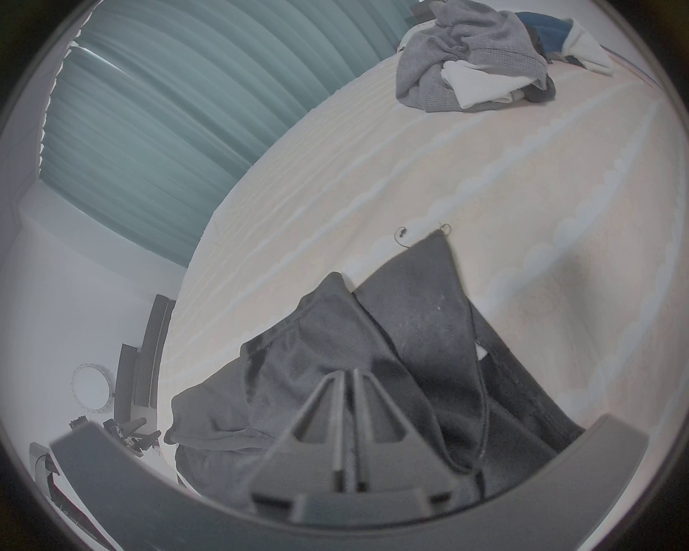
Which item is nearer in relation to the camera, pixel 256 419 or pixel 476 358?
pixel 476 358

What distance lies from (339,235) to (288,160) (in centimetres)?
41.4

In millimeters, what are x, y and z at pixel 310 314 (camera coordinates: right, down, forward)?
(-27, 30, 144)

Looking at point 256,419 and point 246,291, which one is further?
point 246,291

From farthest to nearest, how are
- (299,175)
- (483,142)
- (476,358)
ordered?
1. (299,175)
2. (483,142)
3. (476,358)

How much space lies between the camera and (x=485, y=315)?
0.285 ft

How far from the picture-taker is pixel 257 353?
159mm

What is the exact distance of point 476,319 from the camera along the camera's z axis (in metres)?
0.087

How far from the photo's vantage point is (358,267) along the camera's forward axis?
0.153 m

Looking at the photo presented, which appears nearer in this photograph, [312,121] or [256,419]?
[256,419]

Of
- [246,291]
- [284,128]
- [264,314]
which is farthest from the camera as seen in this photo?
[284,128]

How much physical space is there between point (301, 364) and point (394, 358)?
7.1 centimetres

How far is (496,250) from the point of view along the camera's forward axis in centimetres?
9.5

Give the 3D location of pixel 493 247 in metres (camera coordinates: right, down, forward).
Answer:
(0.094, -0.018, 0.096)

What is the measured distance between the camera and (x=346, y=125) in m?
0.328

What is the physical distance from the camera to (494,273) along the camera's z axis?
9.1cm

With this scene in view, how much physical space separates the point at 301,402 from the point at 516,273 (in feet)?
0.520

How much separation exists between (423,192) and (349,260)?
0.288ft

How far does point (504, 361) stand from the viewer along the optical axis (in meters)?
0.071

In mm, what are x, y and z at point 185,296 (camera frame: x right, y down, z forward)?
(-643, 81, 610)

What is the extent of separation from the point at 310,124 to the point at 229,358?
2.435 feet

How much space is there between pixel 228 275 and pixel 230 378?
0.226 m

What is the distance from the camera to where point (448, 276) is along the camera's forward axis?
0.095m
